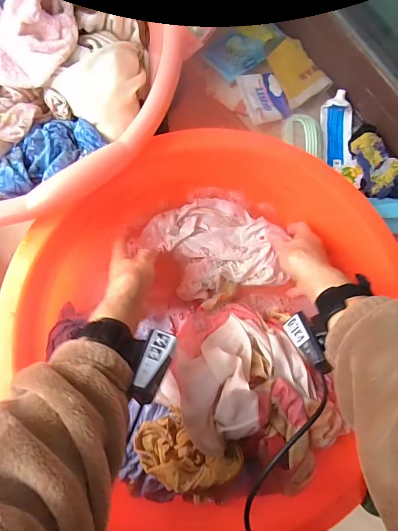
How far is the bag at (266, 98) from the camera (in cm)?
51.3
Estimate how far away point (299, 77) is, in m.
0.508
